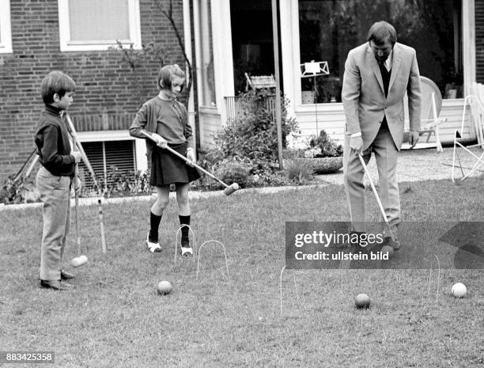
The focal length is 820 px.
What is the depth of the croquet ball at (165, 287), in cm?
579.7
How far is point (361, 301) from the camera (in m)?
5.266
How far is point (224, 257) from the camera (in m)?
6.273
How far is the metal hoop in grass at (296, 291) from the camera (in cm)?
563.7
